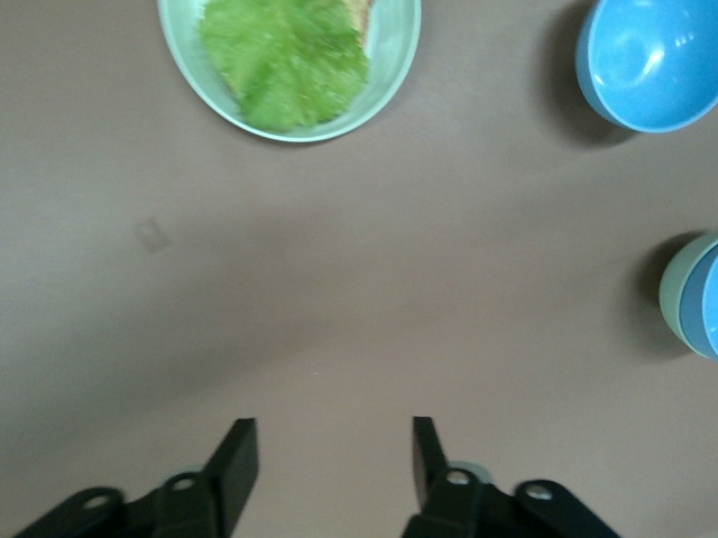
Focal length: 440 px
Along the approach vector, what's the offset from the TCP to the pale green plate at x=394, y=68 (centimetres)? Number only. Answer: 21
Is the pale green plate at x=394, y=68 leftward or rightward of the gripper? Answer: right
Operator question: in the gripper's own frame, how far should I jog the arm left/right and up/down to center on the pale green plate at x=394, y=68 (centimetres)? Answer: right 4; up 21
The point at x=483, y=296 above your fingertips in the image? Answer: yes
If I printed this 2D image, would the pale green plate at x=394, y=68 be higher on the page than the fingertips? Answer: yes
